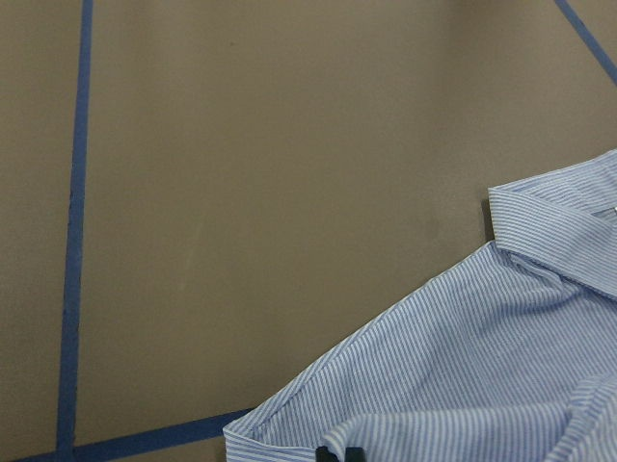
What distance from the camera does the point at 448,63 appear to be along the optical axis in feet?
1.13

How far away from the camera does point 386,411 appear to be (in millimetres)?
226

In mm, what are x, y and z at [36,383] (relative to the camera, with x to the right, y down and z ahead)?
(-149, 82, 244)

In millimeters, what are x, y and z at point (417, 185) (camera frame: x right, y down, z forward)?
(71, -32, 294)

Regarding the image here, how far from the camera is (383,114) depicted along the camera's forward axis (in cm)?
32.3

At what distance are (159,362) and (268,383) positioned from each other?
0.06 meters

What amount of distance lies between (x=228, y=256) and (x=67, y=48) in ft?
0.81

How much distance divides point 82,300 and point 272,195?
0.13 m

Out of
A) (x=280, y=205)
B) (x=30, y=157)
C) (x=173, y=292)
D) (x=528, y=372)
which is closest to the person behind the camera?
(x=528, y=372)

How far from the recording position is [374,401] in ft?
0.75

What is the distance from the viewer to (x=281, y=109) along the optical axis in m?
0.33

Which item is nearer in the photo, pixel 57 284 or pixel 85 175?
pixel 57 284

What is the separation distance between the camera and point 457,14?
37.0 centimetres

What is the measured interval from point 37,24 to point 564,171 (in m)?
0.44

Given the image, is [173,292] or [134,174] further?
[134,174]

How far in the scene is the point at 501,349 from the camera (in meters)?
0.24

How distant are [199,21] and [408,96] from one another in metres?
0.19

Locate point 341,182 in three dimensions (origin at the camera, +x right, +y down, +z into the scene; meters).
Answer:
(0.022, -0.034, 0.297)

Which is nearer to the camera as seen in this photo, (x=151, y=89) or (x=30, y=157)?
(x=30, y=157)

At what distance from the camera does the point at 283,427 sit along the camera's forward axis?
0.22 metres

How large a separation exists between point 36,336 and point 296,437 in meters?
0.16

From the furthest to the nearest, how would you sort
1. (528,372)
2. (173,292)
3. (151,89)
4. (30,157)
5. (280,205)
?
(151,89), (30,157), (280,205), (173,292), (528,372)

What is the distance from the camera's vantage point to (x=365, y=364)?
238 mm
